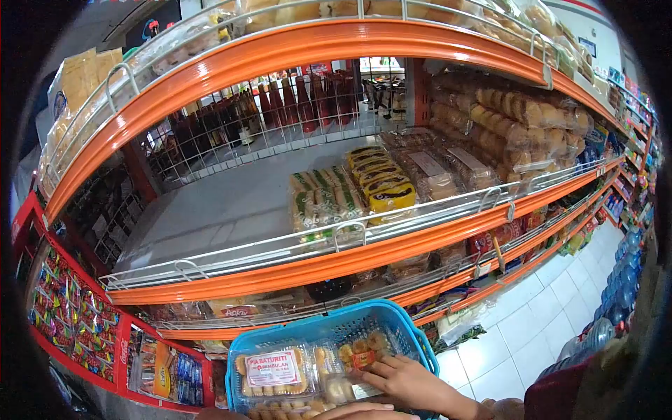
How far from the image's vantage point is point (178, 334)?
15.46 inches

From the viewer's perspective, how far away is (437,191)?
28.9 centimetres

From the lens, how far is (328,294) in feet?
1.33

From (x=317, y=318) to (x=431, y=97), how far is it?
0.59 metres

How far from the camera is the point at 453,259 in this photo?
0.41 meters

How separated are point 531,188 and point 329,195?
1.288 feet

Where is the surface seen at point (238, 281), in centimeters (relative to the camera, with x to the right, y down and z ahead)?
(-14.5, 9.2, 26.7)

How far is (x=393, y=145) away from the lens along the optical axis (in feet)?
1.35

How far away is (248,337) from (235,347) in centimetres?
4.0

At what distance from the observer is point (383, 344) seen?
394 mm

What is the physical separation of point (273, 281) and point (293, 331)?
7.40 inches

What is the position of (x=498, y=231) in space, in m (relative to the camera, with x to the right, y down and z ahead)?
(0.385, 0.038, 0.424)

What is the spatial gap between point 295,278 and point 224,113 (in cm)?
62.3

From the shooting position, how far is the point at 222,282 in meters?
0.26

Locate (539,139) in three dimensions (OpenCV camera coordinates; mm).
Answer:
(352, -137, 241)

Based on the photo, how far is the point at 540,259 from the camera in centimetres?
82.8

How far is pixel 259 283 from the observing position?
27.2 centimetres
